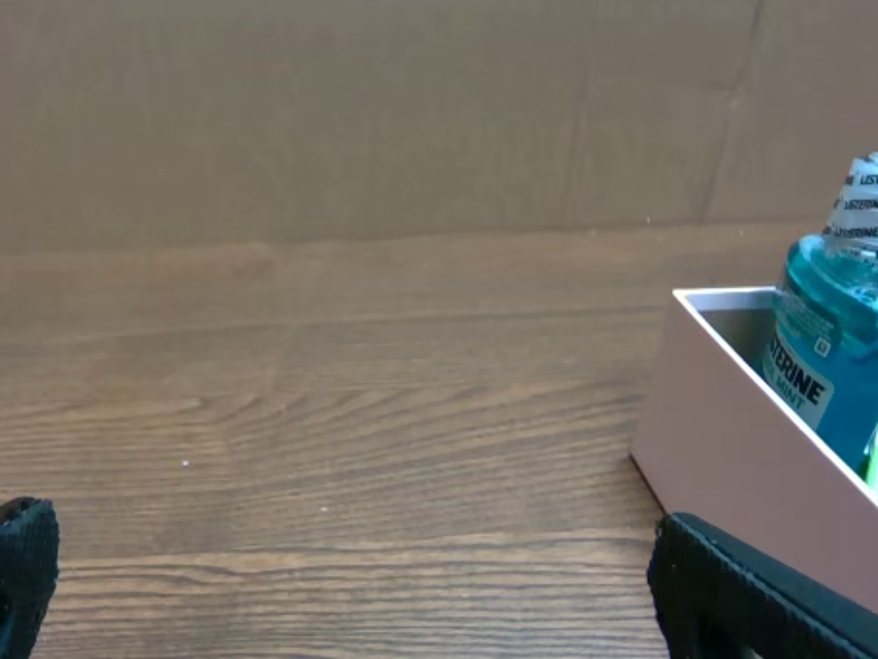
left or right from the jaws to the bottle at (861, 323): right
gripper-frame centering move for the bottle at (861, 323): right: 0.185 m, down: 0.029 m
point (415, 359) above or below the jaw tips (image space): above
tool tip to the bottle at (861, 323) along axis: 0.129 m
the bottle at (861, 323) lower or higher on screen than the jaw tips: higher
